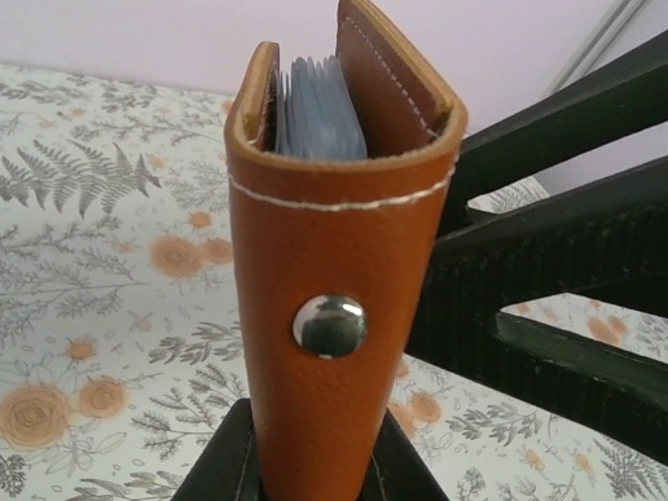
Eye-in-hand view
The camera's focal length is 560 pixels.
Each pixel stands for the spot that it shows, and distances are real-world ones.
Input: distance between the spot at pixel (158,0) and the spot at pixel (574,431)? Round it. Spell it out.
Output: fifty-nine centimetres
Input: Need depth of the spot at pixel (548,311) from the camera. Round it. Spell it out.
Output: sixty-six centimetres
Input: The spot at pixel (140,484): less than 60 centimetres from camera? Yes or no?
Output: yes
